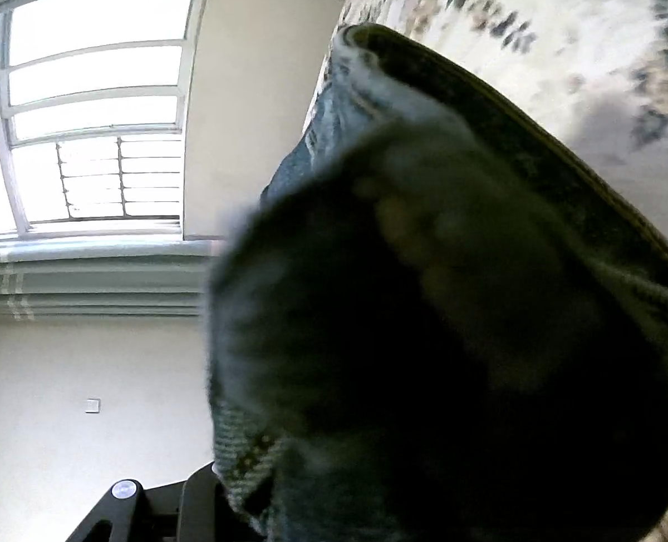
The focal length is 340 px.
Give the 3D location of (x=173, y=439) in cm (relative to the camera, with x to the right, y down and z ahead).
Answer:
(-82.7, 81.7, 141.0)

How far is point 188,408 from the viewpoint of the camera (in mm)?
1563

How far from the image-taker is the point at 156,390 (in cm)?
156.9

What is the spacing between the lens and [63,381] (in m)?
1.372

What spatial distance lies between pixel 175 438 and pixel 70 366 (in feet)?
2.559

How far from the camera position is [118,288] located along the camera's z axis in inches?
60.40

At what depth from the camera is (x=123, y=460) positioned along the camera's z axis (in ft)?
4.016

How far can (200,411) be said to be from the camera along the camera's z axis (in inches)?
61.92

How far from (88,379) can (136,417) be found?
38.1cm

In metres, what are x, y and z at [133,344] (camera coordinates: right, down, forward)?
(-1.189, 0.395, 1.705)

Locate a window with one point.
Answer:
(71, 113)

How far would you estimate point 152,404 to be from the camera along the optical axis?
1.501 m

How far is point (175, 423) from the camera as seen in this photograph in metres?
1.474

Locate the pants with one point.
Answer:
(461, 354)
